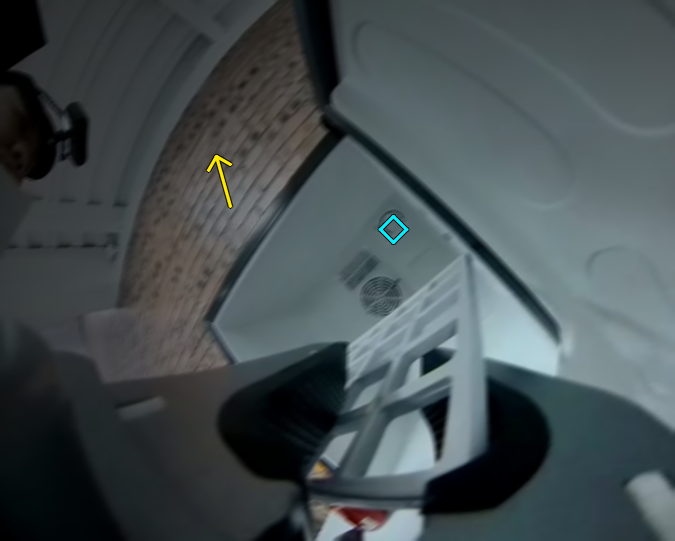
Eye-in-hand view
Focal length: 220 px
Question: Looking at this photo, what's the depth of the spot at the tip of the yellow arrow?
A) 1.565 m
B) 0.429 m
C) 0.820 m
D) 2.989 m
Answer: C)

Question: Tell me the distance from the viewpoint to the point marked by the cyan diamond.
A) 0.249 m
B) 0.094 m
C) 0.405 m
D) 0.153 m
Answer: C)

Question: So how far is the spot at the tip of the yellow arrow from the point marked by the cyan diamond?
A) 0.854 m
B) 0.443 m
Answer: A)

